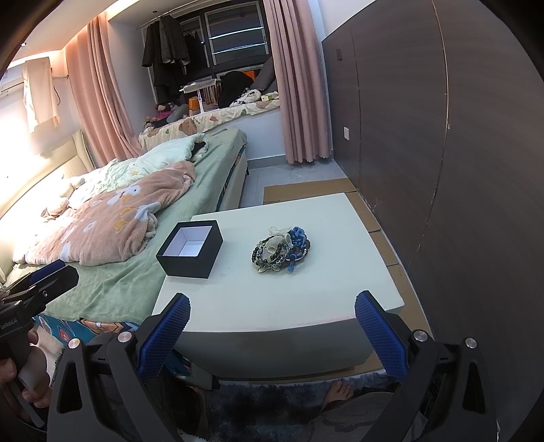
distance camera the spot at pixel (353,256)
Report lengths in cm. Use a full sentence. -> The distance between the camera and the spot at pixel (353,256) comes out to 37.7 centimeters.
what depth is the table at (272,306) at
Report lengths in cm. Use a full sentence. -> The range from the camera to the table at (272,306) is 32.6 centimeters.
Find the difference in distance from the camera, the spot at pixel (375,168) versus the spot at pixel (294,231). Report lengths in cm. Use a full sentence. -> The additional distance from the camera to the spot at pixel (375,168), beyond the spot at pixel (294,231), is 62.3 centimeters.
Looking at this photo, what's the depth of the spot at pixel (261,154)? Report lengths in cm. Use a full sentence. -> The spot at pixel (261,154) sits 196.2 centimeters from the camera.
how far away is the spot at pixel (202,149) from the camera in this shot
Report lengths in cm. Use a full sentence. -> The spot at pixel (202,149) appears at a camera distance of 113.0 centimeters.
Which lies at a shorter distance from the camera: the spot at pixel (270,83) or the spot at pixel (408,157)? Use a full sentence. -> Of the spot at pixel (270,83) and the spot at pixel (408,157), nearest the camera position is the spot at pixel (408,157).
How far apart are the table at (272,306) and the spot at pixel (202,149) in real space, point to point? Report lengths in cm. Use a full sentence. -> The distance from the table at (272,306) to the spot at pixel (202,149) is 109.5 centimeters.
